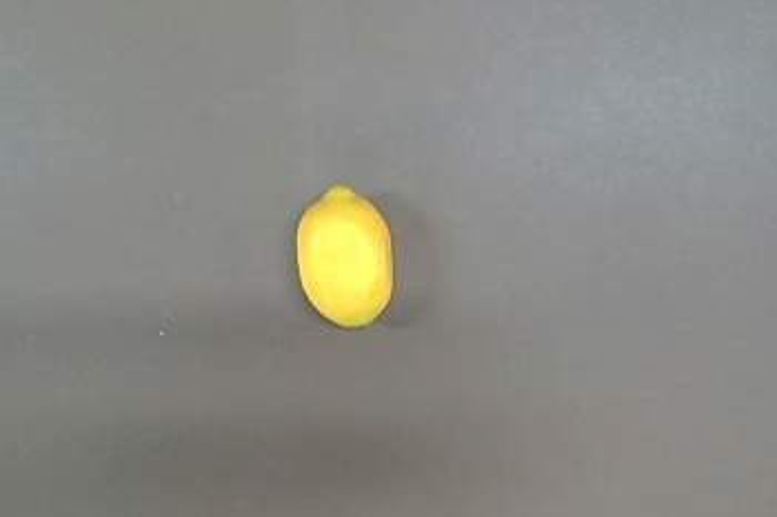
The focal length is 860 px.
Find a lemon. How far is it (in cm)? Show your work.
Position in the image: (345, 240)
Endpoints: (345, 187), (345, 327)
Size in the image = 327 - 187 = 140 px
Actual size ≈ 8.9 cm
Distance from the camera = focal length * actual size / size in the image = 860 * 8.9 / 140 = 54.7 cm
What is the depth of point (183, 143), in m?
0.58
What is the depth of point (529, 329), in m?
0.59
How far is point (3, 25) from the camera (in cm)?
57.4
